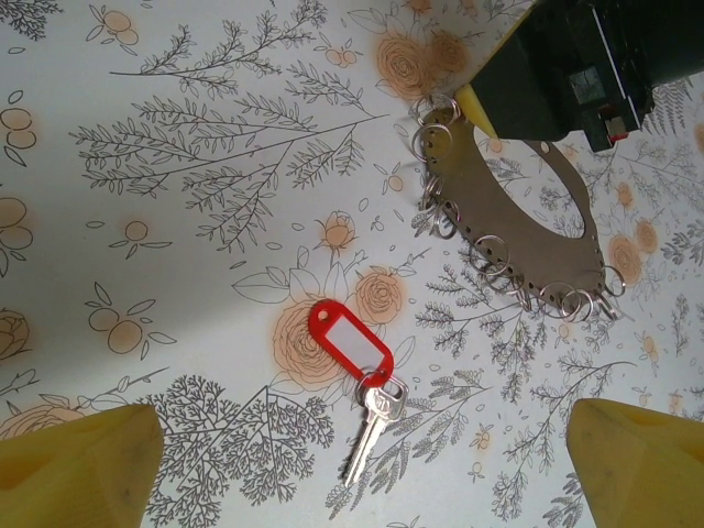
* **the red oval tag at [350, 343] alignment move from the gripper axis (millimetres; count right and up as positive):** -5, -50
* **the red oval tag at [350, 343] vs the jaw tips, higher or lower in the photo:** higher
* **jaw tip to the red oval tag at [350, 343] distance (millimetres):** 109
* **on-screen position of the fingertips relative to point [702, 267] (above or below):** below
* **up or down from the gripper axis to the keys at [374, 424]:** down
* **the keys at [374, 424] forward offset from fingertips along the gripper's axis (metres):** 0.08
